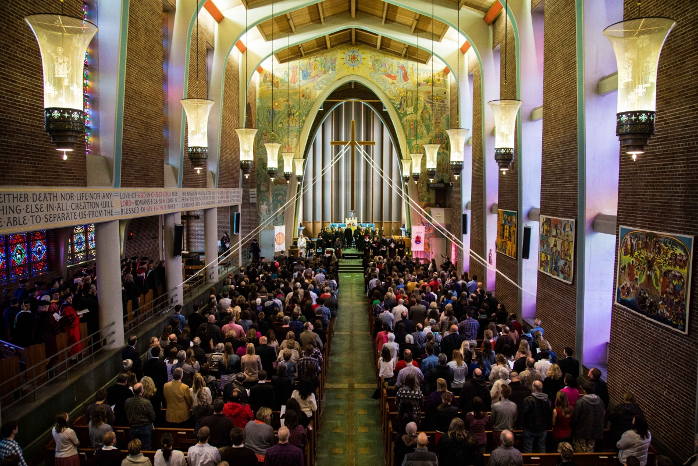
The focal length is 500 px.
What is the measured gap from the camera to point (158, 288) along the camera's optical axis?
1266 cm

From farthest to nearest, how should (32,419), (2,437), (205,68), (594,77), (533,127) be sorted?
(205,68) > (533,127) > (594,77) > (32,419) > (2,437)

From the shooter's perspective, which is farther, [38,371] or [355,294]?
[355,294]

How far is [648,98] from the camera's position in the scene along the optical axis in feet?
19.4

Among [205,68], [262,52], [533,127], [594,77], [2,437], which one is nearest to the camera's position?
[2,437]

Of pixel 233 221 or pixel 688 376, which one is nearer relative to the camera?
pixel 688 376

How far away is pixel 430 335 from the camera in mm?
7863

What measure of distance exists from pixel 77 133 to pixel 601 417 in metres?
7.16

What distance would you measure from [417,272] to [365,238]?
7764 millimetres

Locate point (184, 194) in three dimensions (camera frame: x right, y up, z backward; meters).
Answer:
(-4.19, 0.98, -12.80)

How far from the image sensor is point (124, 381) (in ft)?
20.6

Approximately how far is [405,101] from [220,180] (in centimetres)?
991

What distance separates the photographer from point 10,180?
804cm

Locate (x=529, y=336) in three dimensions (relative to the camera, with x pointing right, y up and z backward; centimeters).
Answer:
(321, -184, -898)

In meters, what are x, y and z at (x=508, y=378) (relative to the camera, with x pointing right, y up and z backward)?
(2.15, -1.96, -6.82)

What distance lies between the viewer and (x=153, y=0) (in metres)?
13.5

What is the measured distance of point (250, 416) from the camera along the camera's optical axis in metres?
5.91

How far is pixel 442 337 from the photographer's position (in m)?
9.32

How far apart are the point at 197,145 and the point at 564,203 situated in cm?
785

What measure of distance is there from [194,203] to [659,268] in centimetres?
1093

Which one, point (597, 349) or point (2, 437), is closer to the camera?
point (2, 437)

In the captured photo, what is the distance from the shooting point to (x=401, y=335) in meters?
9.55

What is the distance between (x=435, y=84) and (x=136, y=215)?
687 inches
